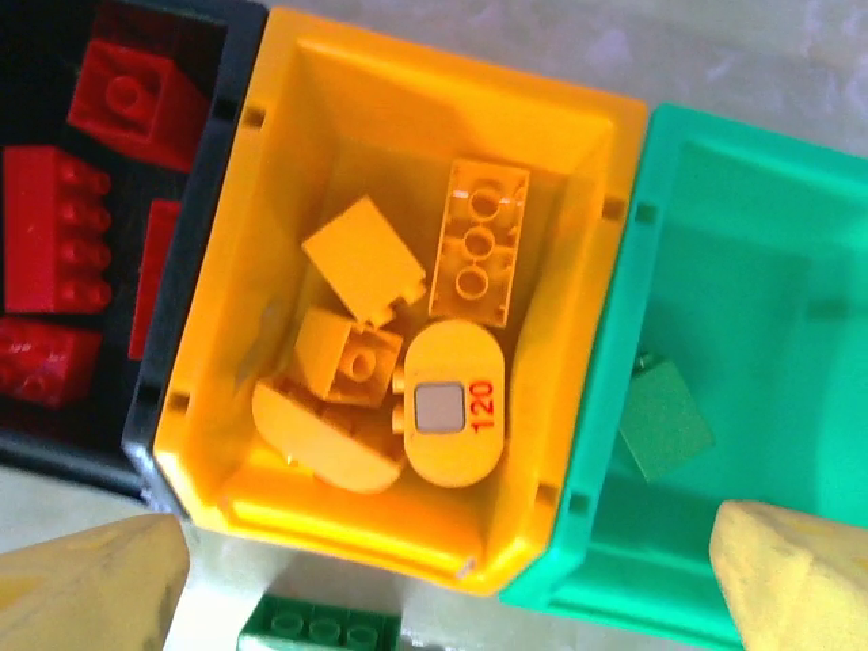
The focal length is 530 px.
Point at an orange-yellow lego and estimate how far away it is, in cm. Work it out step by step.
Position in the image: (483, 213)
Endpoints: (441, 236), (517, 249)
Size in the image = √((517 − 441)² + (249 − 236)²) = 77 px
True size ≈ 3.1 cm
Distance from the camera = focal length × true size ÷ size in the image = 530 × 3.1 ÷ 77 = 21.3 cm
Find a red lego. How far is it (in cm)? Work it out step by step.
Position in the image: (56, 223)
Endpoints: (57, 149), (57, 312)
Size in the image = 312 − 149 = 163 px
True size ≈ 6.4 cm
Distance from the camera = focal length × true size ÷ size in the image = 530 × 6.4 ÷ 163 = 20.8 cm
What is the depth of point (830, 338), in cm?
21.4
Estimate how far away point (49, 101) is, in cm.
22.3
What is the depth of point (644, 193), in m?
0.16
